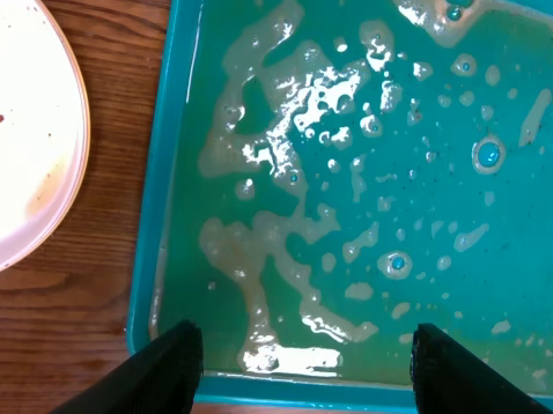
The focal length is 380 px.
Operator: Which way is the white plate at pixel x=10, y=95, left or right of the gripper jaws?
Robot: left
Operator: What's the image-vertical offset of the white plate at pixel x=10, y=95 from the gripper's line in the wrist camera?
Robot: 3.8 centimetres up
Operator: How much reach is still needed along the approach axis to get level with the white plate at pixel x=10, y=95?
Robot: 13.2 centimetres
